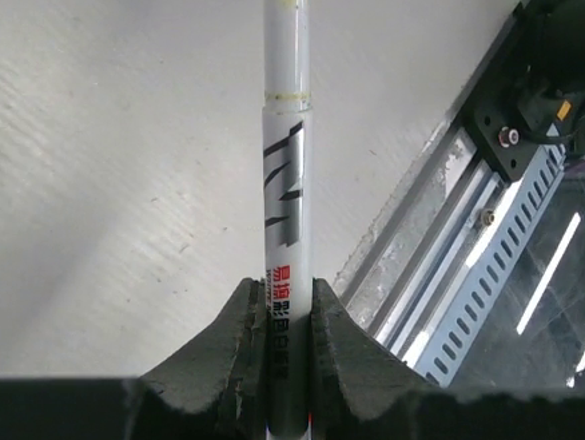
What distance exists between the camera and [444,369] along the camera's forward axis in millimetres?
340

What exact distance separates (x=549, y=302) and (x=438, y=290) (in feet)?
0.45

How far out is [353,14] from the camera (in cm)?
27.3

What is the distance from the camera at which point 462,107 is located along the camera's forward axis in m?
0.33

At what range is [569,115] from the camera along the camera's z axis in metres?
0.38

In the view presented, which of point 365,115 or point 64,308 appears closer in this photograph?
point 64,308

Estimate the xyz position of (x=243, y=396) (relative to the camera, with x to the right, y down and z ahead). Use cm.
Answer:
(-0.7, 2.4, 7.2)

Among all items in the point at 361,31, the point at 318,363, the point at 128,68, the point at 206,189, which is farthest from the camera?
the point at 361,31

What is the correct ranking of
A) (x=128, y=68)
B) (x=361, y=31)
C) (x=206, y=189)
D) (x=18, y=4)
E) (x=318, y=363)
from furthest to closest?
1. (x=361, y=31)
2. (x=206, y=189)
3. (x=128, y=68)
4. (x=18, y=4)
5. (x=318, y=363)

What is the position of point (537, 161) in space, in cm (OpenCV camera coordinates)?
(17.7, -4.3, 37.8)

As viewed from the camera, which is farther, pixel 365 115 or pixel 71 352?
pixel 365 115

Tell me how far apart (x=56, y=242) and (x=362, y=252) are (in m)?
0.16

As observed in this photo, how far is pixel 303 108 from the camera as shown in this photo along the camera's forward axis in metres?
0.10

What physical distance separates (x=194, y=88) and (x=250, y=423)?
0.18 meters

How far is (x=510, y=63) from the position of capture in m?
0.34

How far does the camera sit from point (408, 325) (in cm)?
31.8

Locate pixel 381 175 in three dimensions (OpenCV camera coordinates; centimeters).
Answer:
(4.9, -2.4, 29.2)

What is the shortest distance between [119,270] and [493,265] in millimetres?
256

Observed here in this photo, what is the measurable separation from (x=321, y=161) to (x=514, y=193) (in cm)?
17.2

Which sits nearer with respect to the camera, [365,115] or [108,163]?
[108,163]

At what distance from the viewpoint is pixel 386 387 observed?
7.5 cm

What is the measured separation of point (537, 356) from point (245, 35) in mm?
331

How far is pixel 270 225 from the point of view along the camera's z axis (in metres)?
0.11
